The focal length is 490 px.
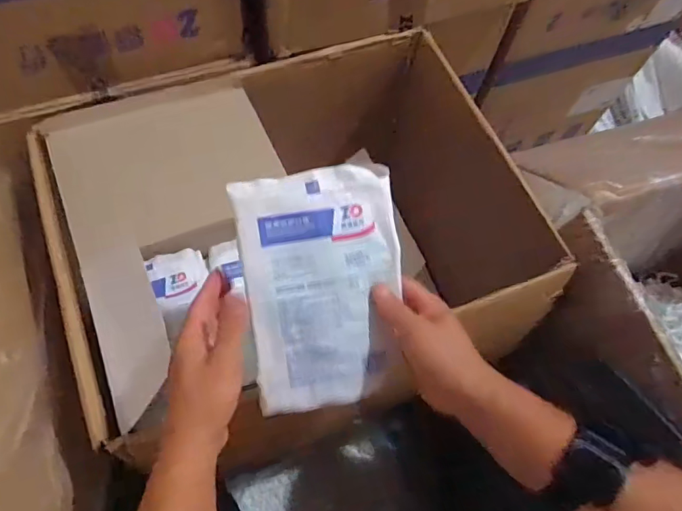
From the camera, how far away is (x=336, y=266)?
39.5 cm

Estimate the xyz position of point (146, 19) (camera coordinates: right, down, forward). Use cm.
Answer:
(-23.1, -27.7, 57.1)

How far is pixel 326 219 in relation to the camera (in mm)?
391

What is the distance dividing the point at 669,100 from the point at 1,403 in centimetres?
164.3

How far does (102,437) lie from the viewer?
0.450 m

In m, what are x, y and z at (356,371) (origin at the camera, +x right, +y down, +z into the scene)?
(0.011, 0.098, 0.403)

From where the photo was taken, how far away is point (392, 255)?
1.333 feet

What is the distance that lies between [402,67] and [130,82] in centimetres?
39.7

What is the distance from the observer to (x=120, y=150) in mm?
598

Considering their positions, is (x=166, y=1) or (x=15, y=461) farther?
(x=166, y=1)

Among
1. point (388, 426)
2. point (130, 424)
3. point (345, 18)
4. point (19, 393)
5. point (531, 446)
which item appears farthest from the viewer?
point (388, 426)

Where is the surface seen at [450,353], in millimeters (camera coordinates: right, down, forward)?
(80, 75, 366)

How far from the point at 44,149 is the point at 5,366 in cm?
26.3

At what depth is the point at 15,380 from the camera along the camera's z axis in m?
0.512

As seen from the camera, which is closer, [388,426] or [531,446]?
[531,446]

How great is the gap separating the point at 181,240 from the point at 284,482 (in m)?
0.561

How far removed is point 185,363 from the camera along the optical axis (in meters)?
0.345

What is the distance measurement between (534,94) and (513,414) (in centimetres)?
98.0

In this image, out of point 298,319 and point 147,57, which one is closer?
point 298,319

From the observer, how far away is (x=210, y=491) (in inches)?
12.99

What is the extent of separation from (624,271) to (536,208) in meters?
0.122

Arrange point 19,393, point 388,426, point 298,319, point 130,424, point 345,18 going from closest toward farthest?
point 298,319, point 130,424, point 19,393, point 345,18, point 388,426

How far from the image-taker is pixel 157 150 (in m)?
0.608
